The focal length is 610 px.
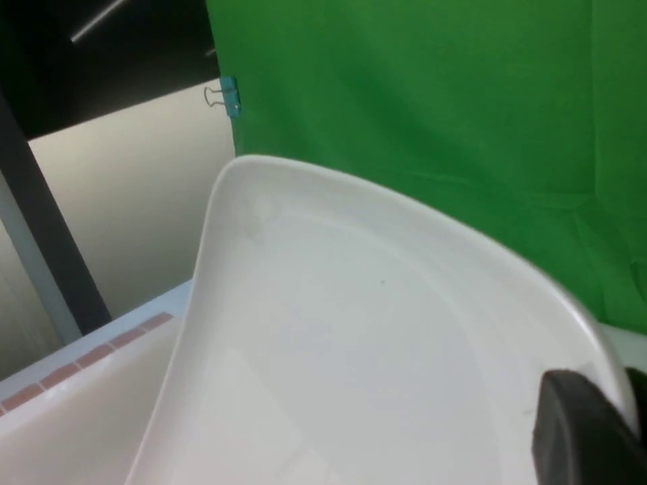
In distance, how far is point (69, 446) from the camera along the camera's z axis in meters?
0.375

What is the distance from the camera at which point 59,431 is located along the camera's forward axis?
370 millimetres

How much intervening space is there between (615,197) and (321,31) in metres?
0.213

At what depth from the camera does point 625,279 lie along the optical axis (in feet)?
1.013

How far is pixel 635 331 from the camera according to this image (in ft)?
1.033

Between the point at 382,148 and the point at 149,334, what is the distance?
196 mm

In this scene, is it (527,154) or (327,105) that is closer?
(527,154)

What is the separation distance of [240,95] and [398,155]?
0.161 metres

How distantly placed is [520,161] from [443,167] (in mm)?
54

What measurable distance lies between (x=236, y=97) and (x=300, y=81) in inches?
2.84

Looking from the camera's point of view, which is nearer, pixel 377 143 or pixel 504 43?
pixel 504 43

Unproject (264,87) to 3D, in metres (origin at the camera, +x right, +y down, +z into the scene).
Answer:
(-0.044, -0.116, 0.466)

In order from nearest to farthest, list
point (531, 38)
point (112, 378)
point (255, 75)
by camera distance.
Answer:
1. point (531, 38)
2. point (112, 378)
3. point (255, 75)

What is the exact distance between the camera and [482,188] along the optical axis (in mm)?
354

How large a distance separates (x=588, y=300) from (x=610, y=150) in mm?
89

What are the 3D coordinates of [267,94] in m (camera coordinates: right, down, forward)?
(-0.041, -0.111, 0.467)

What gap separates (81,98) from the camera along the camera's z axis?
67.4cm

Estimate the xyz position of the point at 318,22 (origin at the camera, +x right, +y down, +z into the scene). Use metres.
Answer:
(-0.003, -0.142, 0.398)

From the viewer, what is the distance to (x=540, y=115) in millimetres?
307

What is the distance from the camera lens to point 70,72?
0.664m

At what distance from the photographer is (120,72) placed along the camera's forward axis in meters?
0.694

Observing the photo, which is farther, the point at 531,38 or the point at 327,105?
the point at 327,105

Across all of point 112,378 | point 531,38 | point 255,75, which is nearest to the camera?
point 531,38
